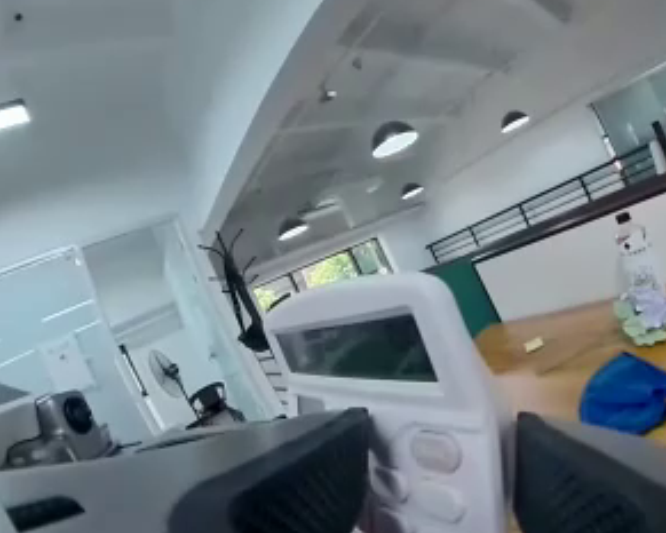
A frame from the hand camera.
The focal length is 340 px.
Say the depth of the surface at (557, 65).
~423.9cm

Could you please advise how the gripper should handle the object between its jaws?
Hold it gently by its sides, without squeezing hard or pressing on the screen or buttons.

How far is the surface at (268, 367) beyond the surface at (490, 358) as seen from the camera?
~287.5cm

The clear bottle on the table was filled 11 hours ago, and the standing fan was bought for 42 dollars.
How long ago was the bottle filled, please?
11 hours ago

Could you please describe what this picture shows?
A white device with a dark display and rounded buttons is between two dark gripper jaws, in a bright room with a wooden table, a clear bottle, a blue item, hanging lamps, a coat stand and a fan.

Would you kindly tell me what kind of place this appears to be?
An indoor office-like space

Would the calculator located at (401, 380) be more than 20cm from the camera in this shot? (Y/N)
N

